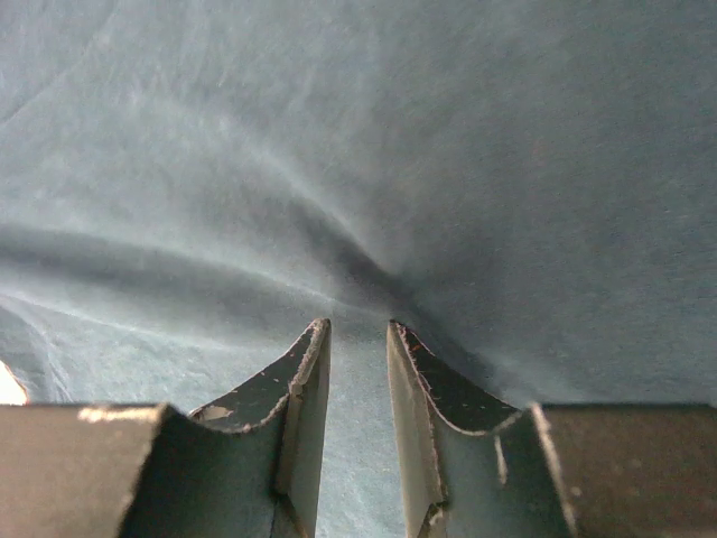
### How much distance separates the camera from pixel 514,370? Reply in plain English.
Along the camera's viewing axis, pixel 514,370 is 13.4 centimeters out.

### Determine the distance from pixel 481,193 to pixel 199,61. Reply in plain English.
Pixel 199,61 lies at a distance from pixel 481,193 of about 11.0 centimeters.

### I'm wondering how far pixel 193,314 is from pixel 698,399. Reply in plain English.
The distance of pixel 698,399 from pixel 193,314 is about 18.7 centimeters.

